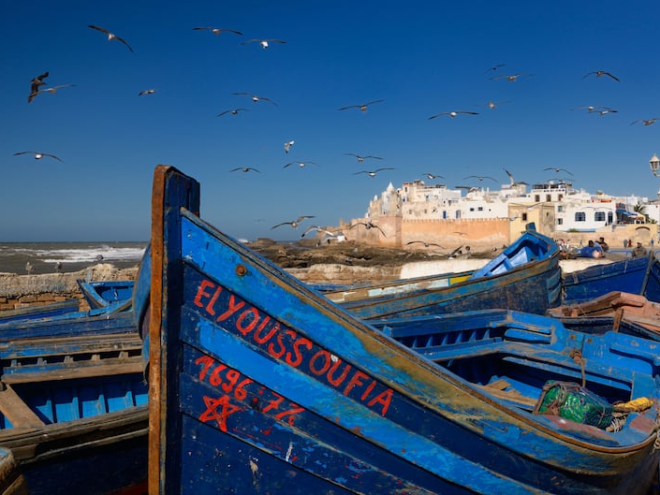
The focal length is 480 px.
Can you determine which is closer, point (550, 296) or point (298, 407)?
point (298, 407)

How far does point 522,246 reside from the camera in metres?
9.60

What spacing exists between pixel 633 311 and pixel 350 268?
35.1 ft

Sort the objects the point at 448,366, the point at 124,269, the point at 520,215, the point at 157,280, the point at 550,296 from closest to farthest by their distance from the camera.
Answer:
the point at 157,280, the point at 448,366, the point at 550,296, the point at 124,269, the point at 520,215

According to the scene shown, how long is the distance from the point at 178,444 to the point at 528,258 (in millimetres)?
8389

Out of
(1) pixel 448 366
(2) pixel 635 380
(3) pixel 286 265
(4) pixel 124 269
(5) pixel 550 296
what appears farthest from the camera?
(3) pixel 286 265

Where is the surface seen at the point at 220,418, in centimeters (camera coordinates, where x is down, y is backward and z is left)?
(87, -243, 56)

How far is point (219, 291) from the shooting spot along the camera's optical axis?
2.37 metres

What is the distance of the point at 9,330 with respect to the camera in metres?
6.12

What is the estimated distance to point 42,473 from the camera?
2.81 m

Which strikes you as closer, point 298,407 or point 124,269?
point 298,407

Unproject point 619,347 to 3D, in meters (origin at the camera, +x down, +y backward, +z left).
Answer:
(0.95, -4.55, -2.74)

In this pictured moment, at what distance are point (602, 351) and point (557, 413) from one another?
5.40ft

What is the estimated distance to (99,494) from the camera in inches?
123

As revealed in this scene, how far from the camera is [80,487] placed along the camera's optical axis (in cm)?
300

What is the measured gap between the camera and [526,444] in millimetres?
2672

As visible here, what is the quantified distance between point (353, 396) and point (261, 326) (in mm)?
613

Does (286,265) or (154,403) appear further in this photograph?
(286,265)

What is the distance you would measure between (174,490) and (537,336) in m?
4.14

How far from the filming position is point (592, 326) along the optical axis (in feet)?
20.1

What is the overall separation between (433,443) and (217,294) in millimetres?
1420

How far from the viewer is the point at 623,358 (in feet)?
15.0

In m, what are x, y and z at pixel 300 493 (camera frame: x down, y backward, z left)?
(1.32, -2.56, 0.16)
